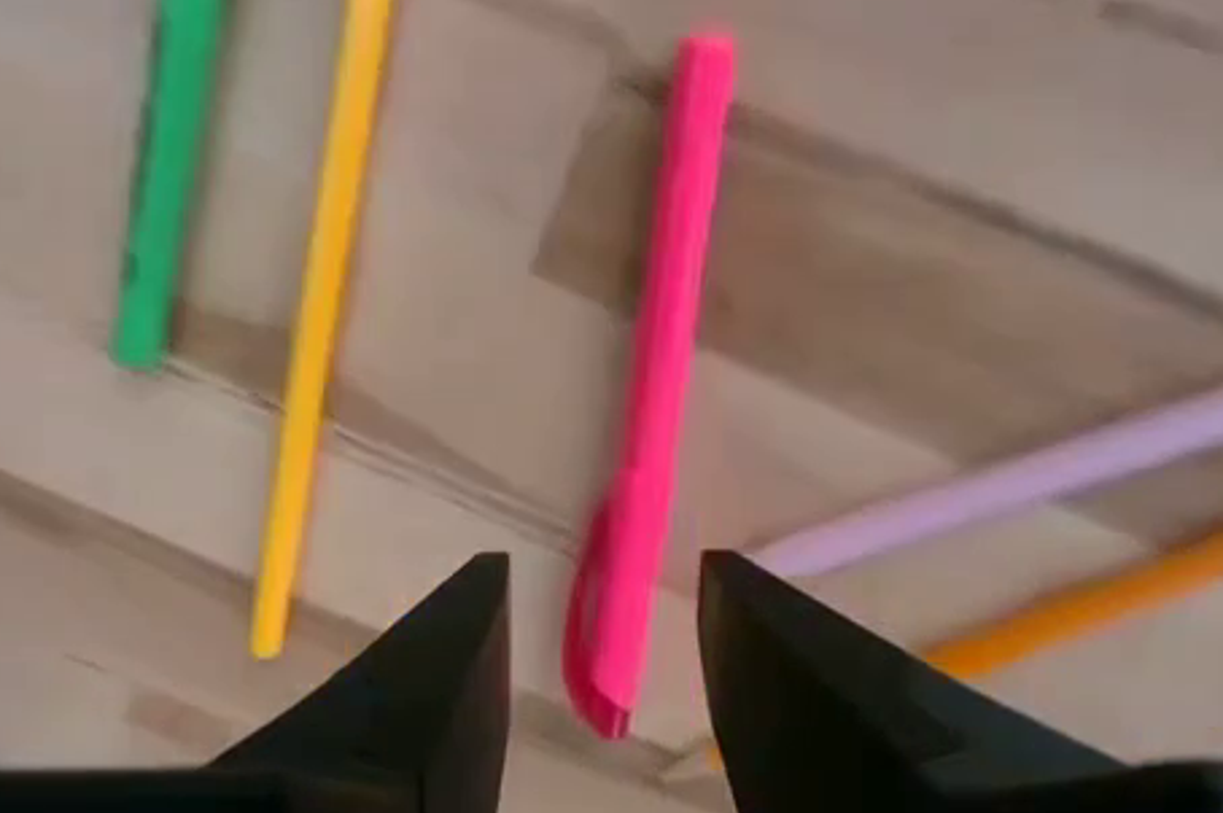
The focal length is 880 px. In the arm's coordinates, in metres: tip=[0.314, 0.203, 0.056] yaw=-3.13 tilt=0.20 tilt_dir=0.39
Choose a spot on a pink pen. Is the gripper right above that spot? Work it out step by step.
Pink pen: pixel (650, 356)
Spot straight below the gripper: (651, 407)
Error right in the picture ≈ -0.001 m
Error up in the picture ≈ 0.010 m
Picture right, in the arm's axes = (cos(yaw), sin(yaw)) = (cos(-3.13), sin(-3.13)) = (-1.000, -0.012)
Picture up, in the arm's axes = (-sin(yaw), cos(yaw)) = (0.012, -1.000)
Move = error right × picture right + error up × picture up = -0.001 × (-1.000, -0.012) + 0.010 × (0.012, -1.000) = (0.001, -0.010) m
New position = tip + move = (0.314, 0.203) + (0.001, -0.010) = (0.315, 0.193) m
Length of the move = √(0.001² + (-0.010)²) = 0.010 m
Lined up (within 0.02 m)? 0.010 < 0.02, so yes
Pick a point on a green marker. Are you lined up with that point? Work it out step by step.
Green marker: pixel (165, 170)
Spot straight below the gripper: (651, 407)
Error right in the picture ≈ -0.087 m
Error up in the picture ≈ 0.041 m
Picture right, in the arm's axes = (cos(yaw), sin(yaw)) = (cos(-3.13), sin(-3.13)) = (-1.000, -0.012)
Picture up, in the arm's axes = (-sin(yaw), cos(yaw)) = (0.012, -1.000)
Move = error right × picture right + error up × picture up = -0.087 × (-1.000, -0.012) + 0.041 × (0.012, -1.000) = (0.087, -0.040) m
New position = tip + move = (0.314, 0.203) + (0.087, -0.040) = (0.401, 0.163) m
Length of the move = √(0.087² + (-0.040)²) = 0.096 m
Lined up (within 0.02 m)? 0.096 ≥ 0.02, so no
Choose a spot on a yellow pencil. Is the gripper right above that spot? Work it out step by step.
Yellow pencil: pixel (327, 302)
Spot straight below the gripper: (651, 407)
Error right in the picture ≈ -0.061 m
Error up in the picture ≈ 0.017 m
Picture right, in the arm's axes = (cos(yaw), sin(yaw)) = (cos(-3.13), sin(-3.13)) = (-1.000, -0.012)
Picture up, in the arm's axes = (-sin(yaw), cos(yaw)) = (0.012, -1.000)
Move = error right × picture right + error up × picture up = -0.061 × (-1.000, -0.012) + 0.017 × (0.012, -1.000) = (0.061, -0.016) m
New position = tip + move = (0.314, 0.203) + (0.061, -0.016) = (0.375, 0.187) m
Length of the move = √(0.061² + (-0.016)²) = 0.063 m
Lined up (within 0.02 m)? 0.063 ≥ 0.02, so no
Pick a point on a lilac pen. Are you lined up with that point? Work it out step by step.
Lilac pen: pixel (1111, 450)
Spot straight below the gripper: (651, 407)
Error right in the picture ≈ 0.081 m
Error up in the picture ≈ -0.004 m
Picture right, in the arm's axes = (cos(yaw), sin(yaw)) = (cos(-3.13), sin(-3.13)) = (-1.000, -0.012)
Picture up, in the arm's axes = (-sin(yaw), cos(yaw)) = (0.012, -1.000)
Move = error right × picture right + error up × picture up = 0.081 × (-1.000, -0.012) + (-0.004) × (0.012, -1.000) = (-0.081, 0.003) m
New position = tip + move = (0.314, 0.203) + (-0.081, 0.003) = (0.233, 0.206) m
Length of the move = √((-0.081)² + 0.003²) = 0.081 m
Lined up (within 0.02 m)? 0.081 ≥ 0.02, so no
